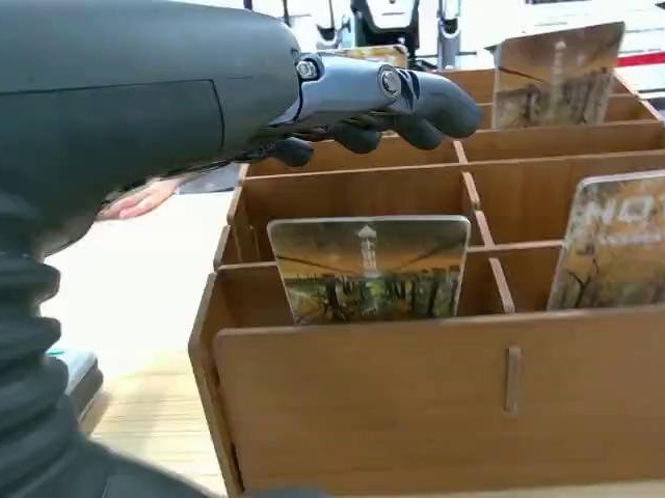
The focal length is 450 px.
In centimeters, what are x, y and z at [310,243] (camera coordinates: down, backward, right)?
(-0.2, -12.8, -0.6)

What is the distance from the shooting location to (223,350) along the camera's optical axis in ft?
0.50

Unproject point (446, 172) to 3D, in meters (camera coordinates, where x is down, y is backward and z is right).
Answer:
(-0.034, -0.197, 0.051)

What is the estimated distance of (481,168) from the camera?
0.20 metres

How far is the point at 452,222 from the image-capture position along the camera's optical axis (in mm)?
118

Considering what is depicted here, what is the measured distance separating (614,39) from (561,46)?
0.080 feet

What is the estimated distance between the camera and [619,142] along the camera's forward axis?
204 mm

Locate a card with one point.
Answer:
[368, 269]

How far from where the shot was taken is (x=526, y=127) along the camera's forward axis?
210 mm

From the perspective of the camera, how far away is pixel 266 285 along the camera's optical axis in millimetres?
171

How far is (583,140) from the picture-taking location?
0.677ft

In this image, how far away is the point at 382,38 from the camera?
181.1 cm
